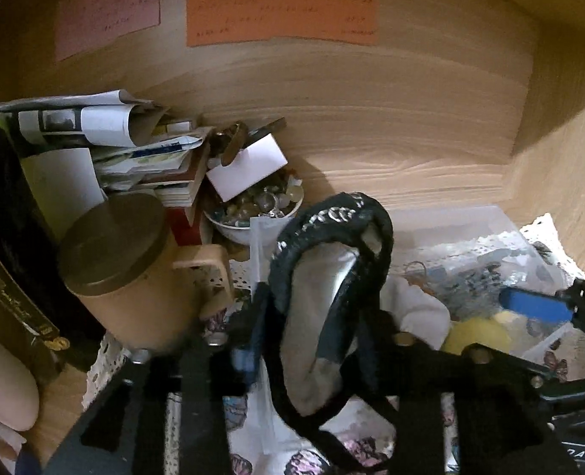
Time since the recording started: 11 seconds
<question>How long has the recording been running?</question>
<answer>11 seconds</answer>
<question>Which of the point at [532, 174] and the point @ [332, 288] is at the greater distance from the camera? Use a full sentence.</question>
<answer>Of the point at [532, 174] and the point @ [332, 288], the one farther from the camera is the point at [532, 174].</answer>
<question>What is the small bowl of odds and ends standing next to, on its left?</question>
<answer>A stack of books and papers</answer>
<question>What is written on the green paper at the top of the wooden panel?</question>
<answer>The paper there is orange, not green, and no writing is visible on it.</answer>
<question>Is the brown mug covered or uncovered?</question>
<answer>Covered</answer>
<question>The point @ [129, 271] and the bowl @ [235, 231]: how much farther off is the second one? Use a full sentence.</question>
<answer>Relative to the camera, the bowl @ [235, 231] is deeper than the point @ [129, 271] by 0.121 m.</answer>
